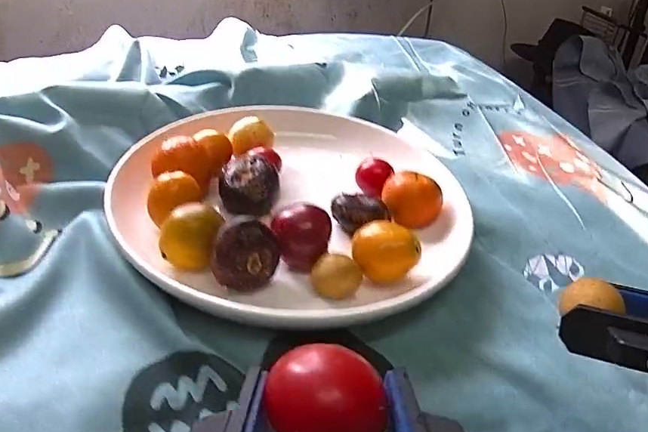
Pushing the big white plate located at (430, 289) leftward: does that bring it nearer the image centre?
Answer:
Yes
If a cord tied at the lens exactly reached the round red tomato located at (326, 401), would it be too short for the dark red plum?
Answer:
Yes
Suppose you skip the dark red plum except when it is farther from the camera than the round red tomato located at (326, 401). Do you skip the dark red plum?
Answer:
No
